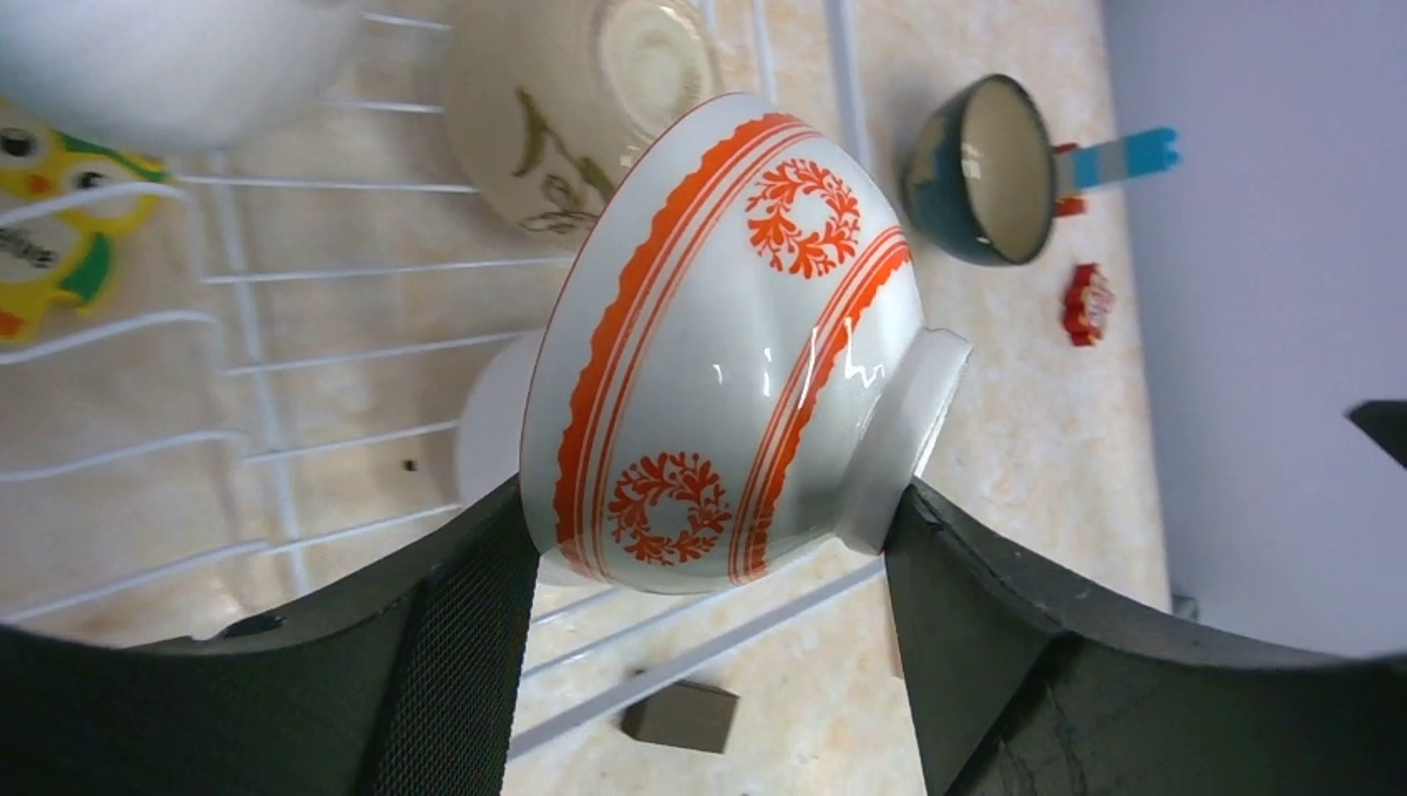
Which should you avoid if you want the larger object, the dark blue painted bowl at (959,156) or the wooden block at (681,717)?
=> The wooden block
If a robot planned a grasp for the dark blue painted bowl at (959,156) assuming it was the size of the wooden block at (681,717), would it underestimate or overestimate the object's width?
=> Underestimate
